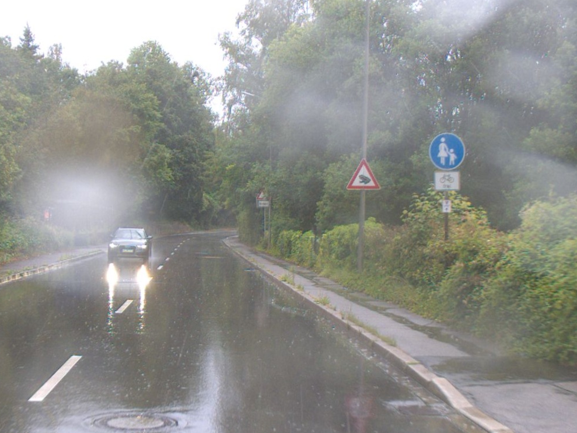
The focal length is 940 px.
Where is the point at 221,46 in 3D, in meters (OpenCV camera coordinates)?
(-4.78, -11.48, 66.80)

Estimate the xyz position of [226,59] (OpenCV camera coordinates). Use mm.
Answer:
(-4601, -11130, 69911)

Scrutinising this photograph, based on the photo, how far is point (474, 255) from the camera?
46.8 ft

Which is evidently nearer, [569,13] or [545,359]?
[545,359]

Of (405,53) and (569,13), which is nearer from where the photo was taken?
(569,13)

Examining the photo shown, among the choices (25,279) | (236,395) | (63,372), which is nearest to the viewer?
(236,395)

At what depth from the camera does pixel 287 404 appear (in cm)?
856

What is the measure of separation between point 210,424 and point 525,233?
6.83 m

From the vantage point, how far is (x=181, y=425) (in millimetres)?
7491

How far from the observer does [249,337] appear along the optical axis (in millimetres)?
46272

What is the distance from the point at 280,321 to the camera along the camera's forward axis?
165ft

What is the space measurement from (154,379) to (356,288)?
13606 mm

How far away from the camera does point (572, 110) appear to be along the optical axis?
107 ft

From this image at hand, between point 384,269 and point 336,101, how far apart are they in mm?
26480

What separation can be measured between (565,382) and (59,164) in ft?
139

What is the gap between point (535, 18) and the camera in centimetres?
3473

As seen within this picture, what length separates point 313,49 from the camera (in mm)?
48361

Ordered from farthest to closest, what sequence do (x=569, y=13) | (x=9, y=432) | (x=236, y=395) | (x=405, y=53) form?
(x=405, y=53), (x=569, y=13), (x=236, y=395), (x=9, y=432)

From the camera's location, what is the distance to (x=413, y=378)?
1036 centimetres

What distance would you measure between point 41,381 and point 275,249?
41234mm

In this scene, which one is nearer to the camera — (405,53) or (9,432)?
(9,432)

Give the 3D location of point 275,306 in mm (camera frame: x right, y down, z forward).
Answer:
(-740, 4818, 53287)

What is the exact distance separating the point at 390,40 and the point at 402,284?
26179 millimetres
